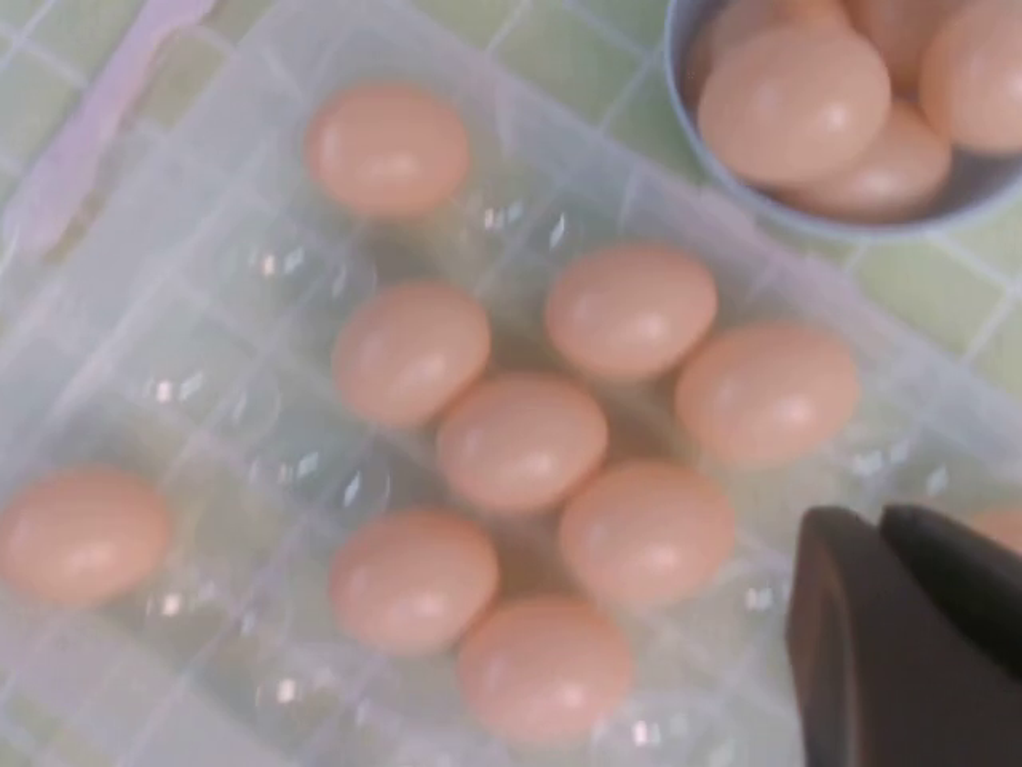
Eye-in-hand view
| distance the bowl seen at 984,182 to the egg seen at 545,667 | 18.8 cm |
| the egg seen at 545,667 grasp width | 4.8 cm |
| the egg seen at 545,667 distance to camera | 28.0 cm |
